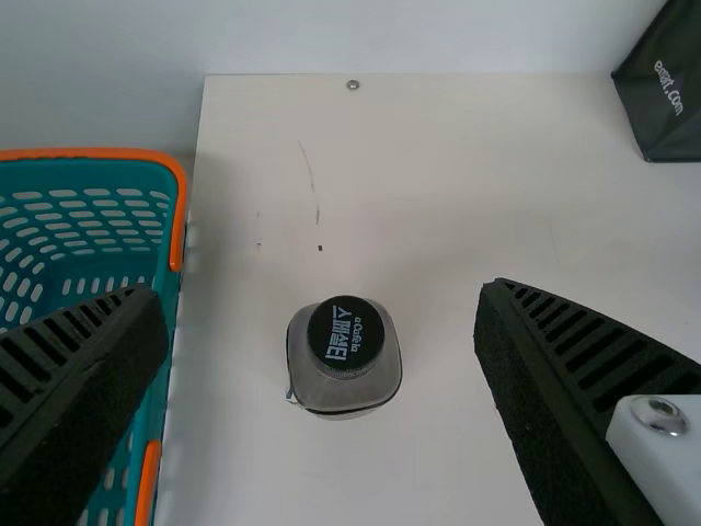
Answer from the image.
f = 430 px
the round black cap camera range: 21 cm
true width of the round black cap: 4 cm
